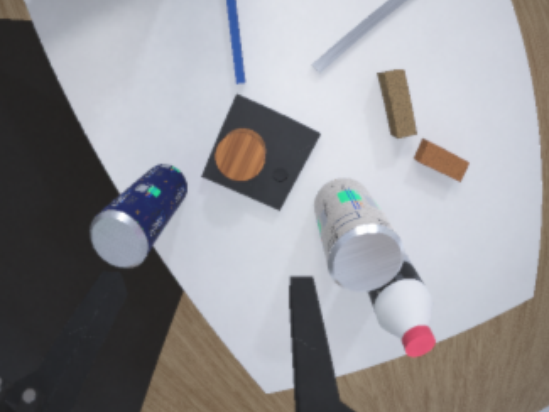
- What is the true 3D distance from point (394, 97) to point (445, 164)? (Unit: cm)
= 9.9
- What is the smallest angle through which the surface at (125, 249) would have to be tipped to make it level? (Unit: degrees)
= 0
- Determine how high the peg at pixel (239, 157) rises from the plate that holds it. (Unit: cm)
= 2.7
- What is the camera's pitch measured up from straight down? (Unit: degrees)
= 23
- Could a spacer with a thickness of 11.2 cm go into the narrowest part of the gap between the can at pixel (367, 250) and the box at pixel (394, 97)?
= nope
